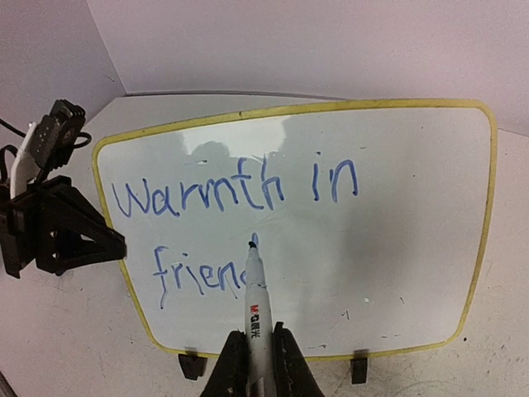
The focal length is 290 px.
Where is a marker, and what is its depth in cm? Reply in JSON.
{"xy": [254, 285], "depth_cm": 11.8}
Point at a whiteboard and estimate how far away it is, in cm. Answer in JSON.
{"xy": [397, 265], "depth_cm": 18.6}
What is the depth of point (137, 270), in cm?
22.4
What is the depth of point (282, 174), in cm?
18.0
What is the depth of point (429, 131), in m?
0.155
